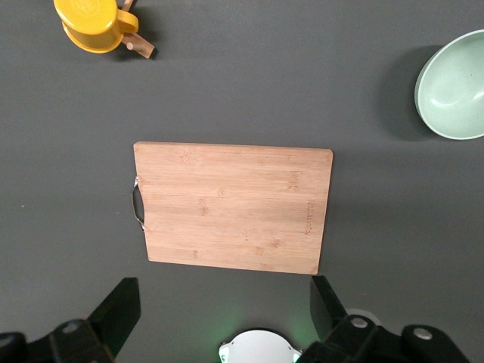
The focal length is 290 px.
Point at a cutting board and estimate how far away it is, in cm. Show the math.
Pixel: (225, 206)
Opposite edges: (142, 203), (325, 212)
Size in pixels = √((325 - 142)² + (212 - 203)²) = 183 px
Actual size ≈ 32.5 cm
Depth = focal length · actual size / size in pixels = 290 · 32.5 / 183 = 51.5 cm
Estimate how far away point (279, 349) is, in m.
0.609
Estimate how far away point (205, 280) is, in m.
0.595
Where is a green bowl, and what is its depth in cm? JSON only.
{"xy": [449, 87], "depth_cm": 41.1}
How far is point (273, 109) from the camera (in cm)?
46.0
